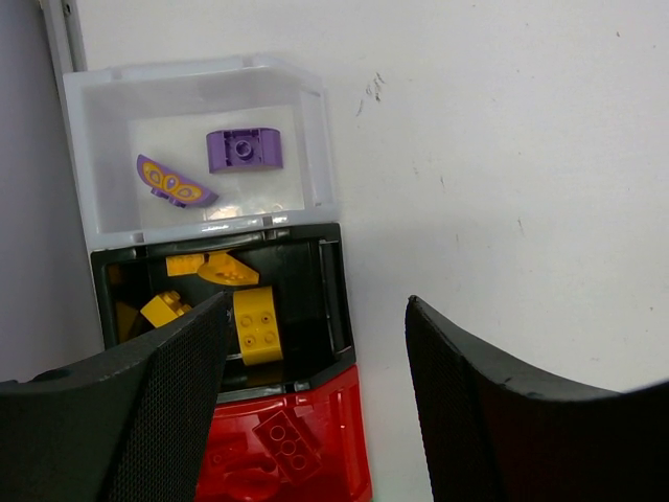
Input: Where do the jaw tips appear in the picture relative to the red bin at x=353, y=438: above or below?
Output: above
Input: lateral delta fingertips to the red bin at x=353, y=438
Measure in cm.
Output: right by 2 centimeters
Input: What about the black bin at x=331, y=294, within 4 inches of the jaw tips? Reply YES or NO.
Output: NO
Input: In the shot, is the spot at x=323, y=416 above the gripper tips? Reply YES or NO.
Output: NO
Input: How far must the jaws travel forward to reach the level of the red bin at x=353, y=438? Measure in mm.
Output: approximately 16 millimeters
